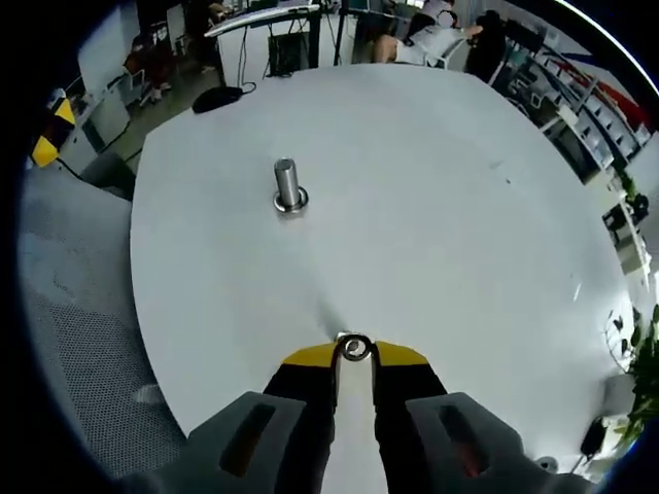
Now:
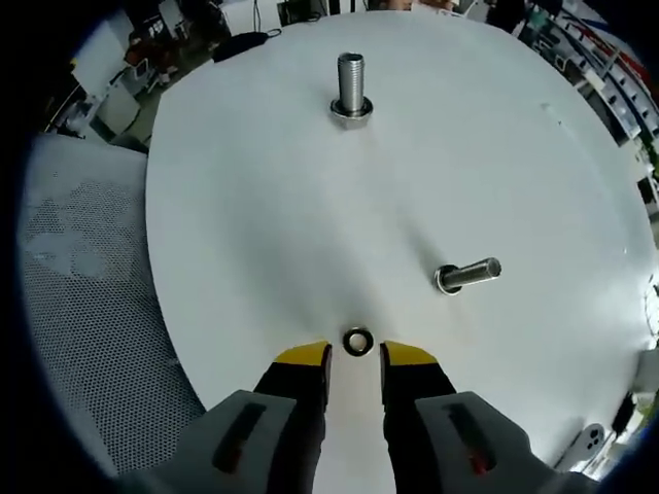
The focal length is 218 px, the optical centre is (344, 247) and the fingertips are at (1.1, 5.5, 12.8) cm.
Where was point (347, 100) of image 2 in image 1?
[285, 197]
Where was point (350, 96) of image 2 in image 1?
[287, 194]
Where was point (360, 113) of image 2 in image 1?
[298, 206]
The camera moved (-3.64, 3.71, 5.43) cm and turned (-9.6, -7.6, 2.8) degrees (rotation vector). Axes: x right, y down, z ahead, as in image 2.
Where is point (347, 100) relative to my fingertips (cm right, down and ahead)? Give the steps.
Same point in image 1: (285, 197)
Lens distortion: too large to triangulate
Estimated depth ≈ 14.6 cm
Right of the camera ≈ 0.2 cm
Down from the camera ≈ -11.9 cm
From the fingertips = (right, down, depth) - fingertips = (0.2, -11.9, 14.6) - (1.1, 5.5, 12.8) = (-0.9, -17.4, 1.8) cm
Would the fingertips close on that exact spot? no
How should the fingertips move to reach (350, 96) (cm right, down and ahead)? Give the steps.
Same point in image 1: (287, 194)
Lens distortion: too large to triangulate
Estimated depth ≈ 14.2 cm
Right of the camera ≈ 0.5 cm
Down from the camera ≈ -12.0 cm
From the fingertips = (right, down, depth) - fingertips = (0.5, -12.0, 14.2) - (1.1, 5.5, 12.8) = (-0.6, -17.5, 1.4) cm
Would the fingertips close on that exact spot? no
